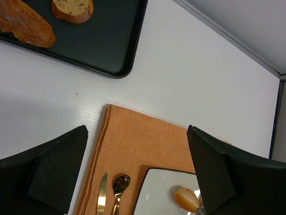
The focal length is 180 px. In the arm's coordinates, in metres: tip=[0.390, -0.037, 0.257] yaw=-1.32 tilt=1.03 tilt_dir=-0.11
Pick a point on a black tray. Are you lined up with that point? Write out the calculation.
Black tray: at (107, 45)
Where the gripper would land if lowered vertically: (80, 122)
Gap right in the image: about 0.052 m
Gap up in the image: about 0.172 m
Image right, in the arm's axes = (cos(yaw), sin(yaw)) = (cos(-1.32), sin(-1.32)) = (0.248, -0.969)
Image up, in the arm's axes = (-sin(yaw), cos(yaw)) = (0.969, 0.248)
Move = gap right * image right + gap up * image up = 0.052 * (0.248, -0.969) + 0.172 * (0.969, 0.248) = (0.180, -0.008) m
New position = tip + move = (0.390, -0.037) + (0.180, -0.008) = (0.570, -0.045) m
Distance to move = sqrt(0.180^2 + (-0.008)^2) = 0.180 m
Lined up (within 0.02 m)? 0.180 >= 0.02, so no
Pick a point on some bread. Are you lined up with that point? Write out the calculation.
Bread: at (187, 198)
Where the gripper would land if lowered vertically: (80, 122)
Gap right in the image: about 0.252 m
Gap up in the image: about -0.196 m
Image right, in the arm's axes = (cos(yaw), sin(yaw)) = (cos(-1.32), sin(-1.32)) = (0.248, -0.969)
Image up, in the arm's axes = (-sin(yaw), cos(yaw)) = (0.969, 0.248)
Move = gap right * image right + gap up * image up = 0.252 * (0.248, -0.969) + (-0.196) * (0.969, 0.248) = (-0.127, -0.293) m
New position = tip + move = (0.390, -0.037) + (-0.127, -0.293) = (0.263, -0.330) m
Distance to move = sqrt((-0.127)^2 + (-0.293)^2) = 0.319 m
Lined up (within 0.02 m)? 0.319 >= 0.02, so no
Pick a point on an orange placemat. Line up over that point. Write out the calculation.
Orange placemat: at (134, 143)
Where the gripper would land if lowered vertically: (80, 122)
Gap right in the image: about 0.119 m
Gap up in the image: about -0.050 m
Image right, in the arm's axes = (cos(yaw), sin(yaw)) = (cos(-1.32), sin(-1.32)) = (0.248, -0.969)
Image up, in the arm's axes = (-sin(yaw), cos(yaw)) = (0.969, 0.248)
Move = gap right * image right + gap up * image up = 0.119 * (0.248, -0.969) + (-0.050) * (0.969, 0.248) = (-0.019, -0.128) m
New position = tip + move = (0.390, -0.037) + (-0.019, -0.128) = (0.371, -0.165) m
Distance to move = sqrt((-0.019)^2 + (-0.128)^2) = 0.129 m
Lined up to begin with (within 0.02 m)? 0.129 >= 0.02, so no
